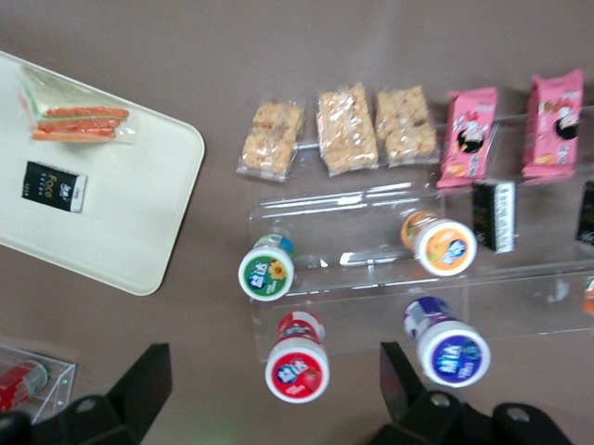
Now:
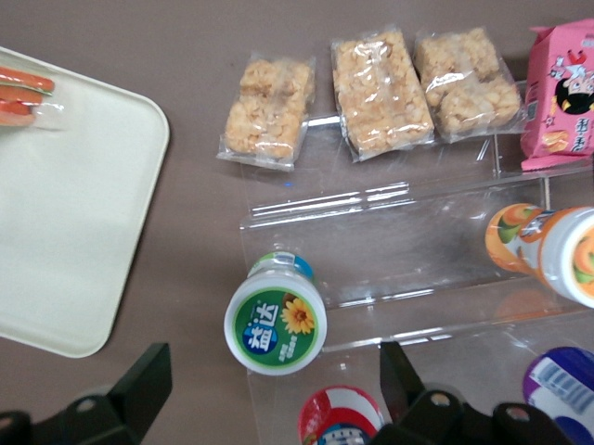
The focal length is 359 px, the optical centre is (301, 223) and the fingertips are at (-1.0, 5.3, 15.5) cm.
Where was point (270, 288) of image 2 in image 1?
[263, 255]
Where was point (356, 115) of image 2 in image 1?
[329, 145]
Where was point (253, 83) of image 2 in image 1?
[262, 121]
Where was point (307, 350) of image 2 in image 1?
[281, 288]
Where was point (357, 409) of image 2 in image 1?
[308, 321]
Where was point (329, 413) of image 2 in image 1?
[291, 321]
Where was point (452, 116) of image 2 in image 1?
[391, 149]
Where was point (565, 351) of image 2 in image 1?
[426, 298]
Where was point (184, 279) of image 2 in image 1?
[211, 247]
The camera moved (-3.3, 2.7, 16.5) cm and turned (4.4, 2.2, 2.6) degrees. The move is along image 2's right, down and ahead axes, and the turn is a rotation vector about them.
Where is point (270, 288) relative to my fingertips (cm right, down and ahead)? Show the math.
In image 1: (263, 255)
Lens distortion: small
With the camera's turn undone = (263, 255) rotated by (-4.4, -2.2, -2.6) degrees = (251, 285)
Shift in x = 251 - 270 = -19 px
Pixels from centre = 251 - 301 = -50 px
Depth = (focal length · move right - pixels from centre · move ahead) / shift = (359 · (-3.3) - (-50) · 16.5) / (-19) = (-1184.7 - (-825)) / (-19) = -359.7 / (-19) = 18.9 cm
Right of the camera = (x - centre x) · depth / focal length = (270 - 301) · 18.9 / 359 = -1.6 cm
Down from the camera = (y - centre y) · depth / focal length = (288 - 223) · 18.9 / 359 = 3.4 cm
From the fingertips = (right, down, depth) - fingertips = (-1.6, 3.4, 18.9) - (-1.0, 5.3, 15.5) = (-0.6, -1.9, 3.4) cm
Between the fingers? no
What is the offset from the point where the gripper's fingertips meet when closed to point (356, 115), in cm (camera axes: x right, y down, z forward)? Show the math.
In image 1: (329, 145)
Lens distortion: small
With the camera's turn undone = (329, 145) rotated by (-4.4, -2.2, -2.6) degrees = (312, 173)
Shift in y = 173 - 115 = 58 px
Pixels from centre = 173 - 223 = -50 px
Depth = (focal length · move down - pixels from centre · move ahead) / shift = (359 · 2.7 - (-50) · 16.5) / 58 = (969.3 - (-825)) / 58 = 1794.3 / 58 = 30.9 cm
Right of the camera = (x - centre x) · depth / focal length = (356 - 301) · 30.9 / 359 = 4.7 cm
Down from the camera = (y - centre y) · depth / focal length = (115 - 223) · 30.9 / 359 = -9.3 cm
From the fingertips = (right, down, depth) - fingertips = (4.7, -9.3, 30.9) - (-1.0, 5.3, 15.5) = (5.7, -14.6, 15.4) cm
Between the fingers? no
